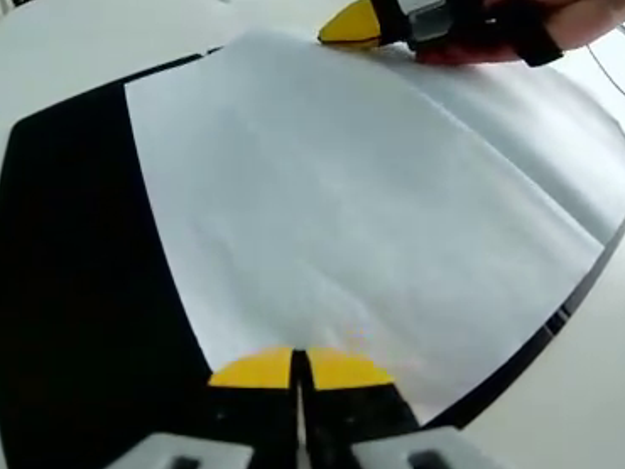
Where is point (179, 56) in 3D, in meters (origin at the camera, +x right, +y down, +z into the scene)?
(-0.118, -0.155, 0.271)

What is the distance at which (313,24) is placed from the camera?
287mm

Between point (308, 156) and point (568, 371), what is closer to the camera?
point (568, 371)

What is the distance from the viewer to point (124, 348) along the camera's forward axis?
0.125m

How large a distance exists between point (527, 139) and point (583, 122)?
3.33 inches

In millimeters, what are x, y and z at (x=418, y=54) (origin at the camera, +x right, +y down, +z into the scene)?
(85, -139, 246)

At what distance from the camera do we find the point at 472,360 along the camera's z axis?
0.409 ft

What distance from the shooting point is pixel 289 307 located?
139 millimetres

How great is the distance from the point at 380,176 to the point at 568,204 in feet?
0.370

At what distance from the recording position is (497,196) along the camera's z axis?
0.169 m

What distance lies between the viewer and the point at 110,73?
258 millimetres

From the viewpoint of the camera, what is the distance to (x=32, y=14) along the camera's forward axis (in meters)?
0.450

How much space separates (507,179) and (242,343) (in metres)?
0.158

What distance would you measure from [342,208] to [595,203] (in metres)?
0.157

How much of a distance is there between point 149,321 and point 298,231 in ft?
0.250

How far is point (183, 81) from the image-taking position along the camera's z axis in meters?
0.240

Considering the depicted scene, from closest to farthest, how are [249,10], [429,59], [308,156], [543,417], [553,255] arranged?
[543,417] < [553,255] < [308,156] < [429,59] < [249,10]

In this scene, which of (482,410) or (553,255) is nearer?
(482,410)

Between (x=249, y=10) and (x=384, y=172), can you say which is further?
(x=249, y=10)

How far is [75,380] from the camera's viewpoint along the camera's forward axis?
0.373 ft

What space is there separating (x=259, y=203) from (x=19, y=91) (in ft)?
1.016

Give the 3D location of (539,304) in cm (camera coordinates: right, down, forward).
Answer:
(10.2, 3.5, 13.5)

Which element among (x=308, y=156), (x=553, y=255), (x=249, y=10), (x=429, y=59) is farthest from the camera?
(x=249, y=10)
